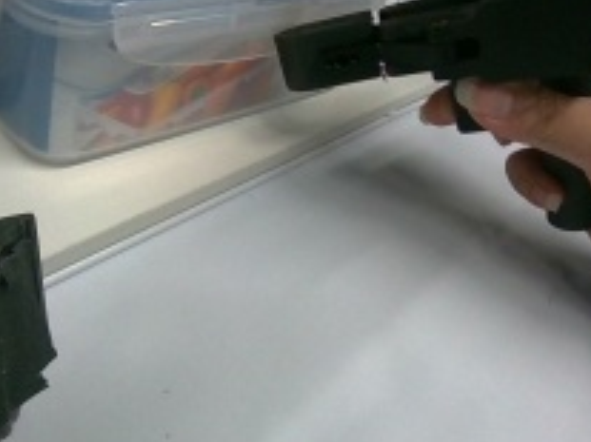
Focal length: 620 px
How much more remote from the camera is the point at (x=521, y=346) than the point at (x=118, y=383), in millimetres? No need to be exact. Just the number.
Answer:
69
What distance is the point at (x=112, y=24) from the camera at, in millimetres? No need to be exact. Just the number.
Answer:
201
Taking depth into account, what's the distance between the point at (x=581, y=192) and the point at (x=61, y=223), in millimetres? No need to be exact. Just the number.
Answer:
209
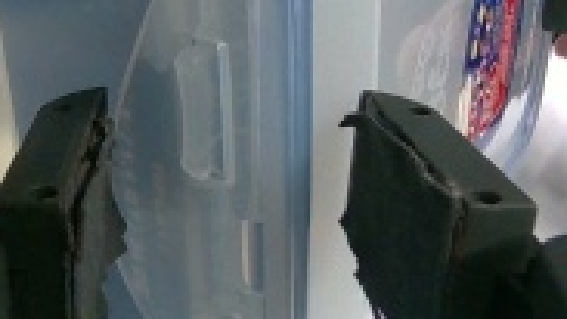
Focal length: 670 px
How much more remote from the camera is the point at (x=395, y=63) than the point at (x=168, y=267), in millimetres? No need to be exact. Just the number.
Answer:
25
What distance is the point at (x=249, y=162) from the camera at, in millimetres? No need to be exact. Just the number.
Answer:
98
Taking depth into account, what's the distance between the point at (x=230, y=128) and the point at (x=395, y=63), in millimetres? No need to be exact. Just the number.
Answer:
57
